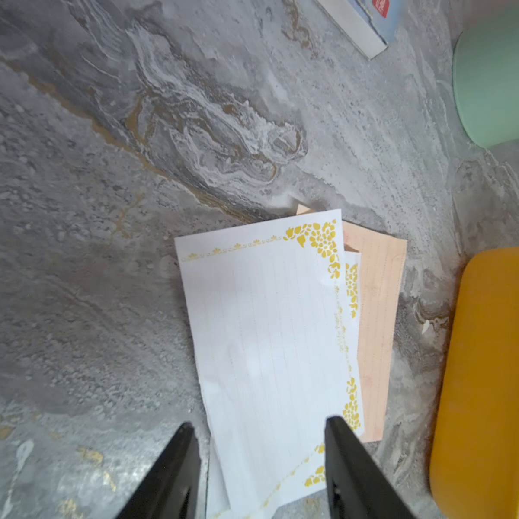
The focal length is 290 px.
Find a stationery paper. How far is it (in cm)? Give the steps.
Position in the image: (265, 285)
Opposite edges: (257, 223), (303, 495)
Size in pixels = √((303 - 257)² + (495 - 223)²) = 276 px
Physical size ≈ 15.0 cm
Depth = focal length · physical size / size in pixels = 290 · 15.0 / 276 = 15.8 cm
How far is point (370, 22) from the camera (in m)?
0.181
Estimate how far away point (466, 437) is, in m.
0.221
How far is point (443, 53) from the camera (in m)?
0.249
